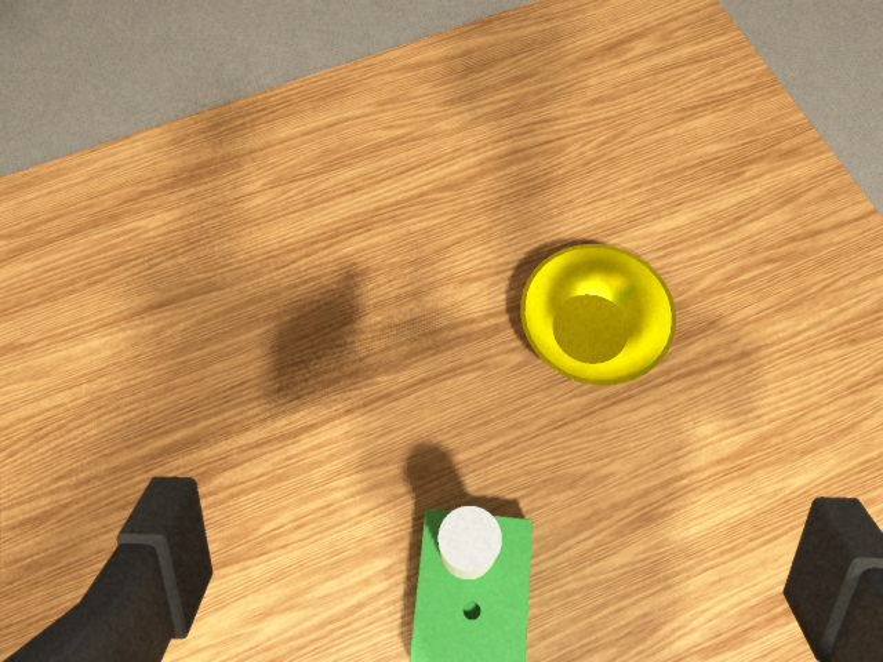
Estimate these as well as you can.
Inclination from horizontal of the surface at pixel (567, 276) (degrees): 51
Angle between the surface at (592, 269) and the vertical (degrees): 37
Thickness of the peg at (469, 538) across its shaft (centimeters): 3.1
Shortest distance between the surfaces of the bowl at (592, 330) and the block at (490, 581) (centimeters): 8.7
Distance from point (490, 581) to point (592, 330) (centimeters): 17.7
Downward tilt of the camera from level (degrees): 68
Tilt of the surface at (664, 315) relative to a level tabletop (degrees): 65
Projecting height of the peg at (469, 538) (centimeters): 6.1
